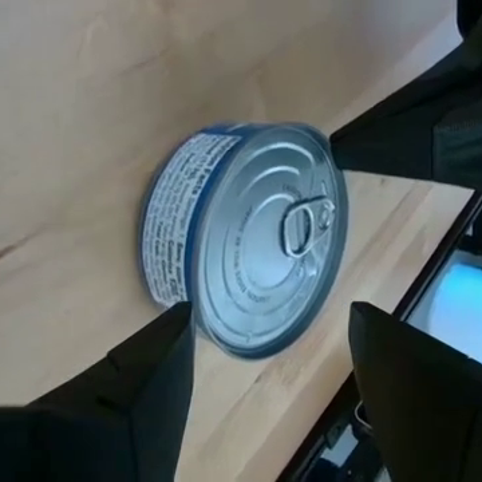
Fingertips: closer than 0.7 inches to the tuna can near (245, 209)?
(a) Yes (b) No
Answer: b
